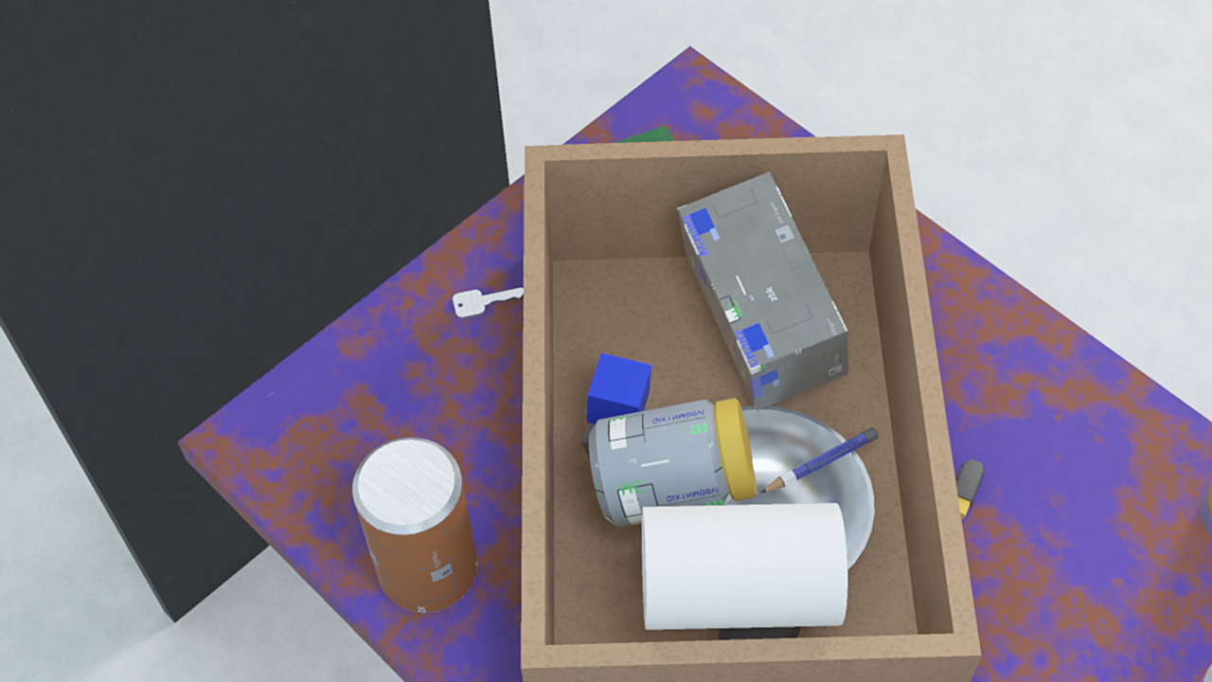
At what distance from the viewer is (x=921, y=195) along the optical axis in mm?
2220

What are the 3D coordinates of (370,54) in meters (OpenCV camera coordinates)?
(-0.211, -0.256, 1.554)

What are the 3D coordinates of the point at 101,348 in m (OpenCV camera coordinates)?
(-0.444, 0.006, 1.530)

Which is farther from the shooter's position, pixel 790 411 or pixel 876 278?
pixel 876 278

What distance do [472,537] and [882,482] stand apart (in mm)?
280

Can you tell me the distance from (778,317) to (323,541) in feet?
1.11

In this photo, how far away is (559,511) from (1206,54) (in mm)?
1525

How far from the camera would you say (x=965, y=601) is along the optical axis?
998 millimetres

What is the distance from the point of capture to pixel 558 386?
1.22m

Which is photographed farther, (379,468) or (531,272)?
(531,272)

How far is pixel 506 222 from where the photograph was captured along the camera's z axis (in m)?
1.30

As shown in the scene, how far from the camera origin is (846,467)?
1.15 m

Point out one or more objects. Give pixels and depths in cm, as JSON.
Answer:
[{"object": "pencil", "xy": [823, 459], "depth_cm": 113.3}, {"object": "jar", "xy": [671, 459], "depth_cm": 105.0}]

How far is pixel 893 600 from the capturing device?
1127 millimetres

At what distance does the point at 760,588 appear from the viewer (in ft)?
3.15

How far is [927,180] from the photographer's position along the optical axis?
7.326 ft

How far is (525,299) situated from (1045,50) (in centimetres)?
143.6

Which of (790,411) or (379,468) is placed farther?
(790,411)
